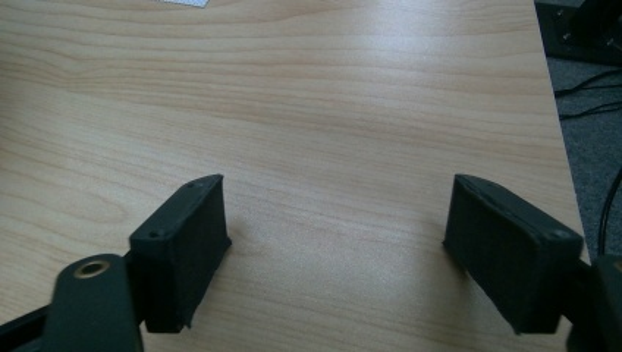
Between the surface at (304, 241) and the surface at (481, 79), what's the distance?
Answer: ~0.106 m
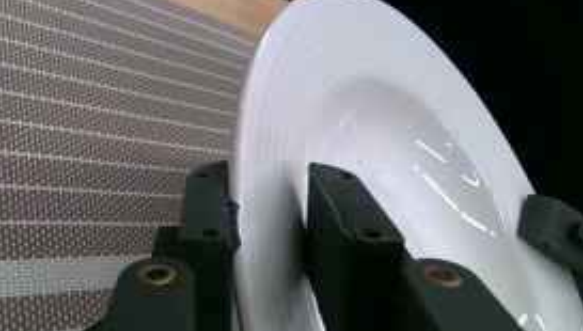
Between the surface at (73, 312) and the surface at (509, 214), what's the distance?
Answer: ~0.187 m
